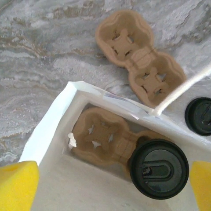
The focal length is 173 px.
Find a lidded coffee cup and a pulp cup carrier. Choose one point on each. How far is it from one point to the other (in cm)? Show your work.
Lidded coffee cup: at (158, 168), depth ≈ 24.9 cm
Pulp cup carrier: at (101, 137), depth ≈ 37.5 cm
Gap in the image plane ≈ 9.3 cm
Depth gap = 37.5 - 24.9 = 12.6 cm
Distance = √(gap in the image plane² + depth gap²) = √(9.3² + 12.6²) = 15.7 cm
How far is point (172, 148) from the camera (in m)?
0.26
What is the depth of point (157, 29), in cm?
40.5
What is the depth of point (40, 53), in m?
0.38
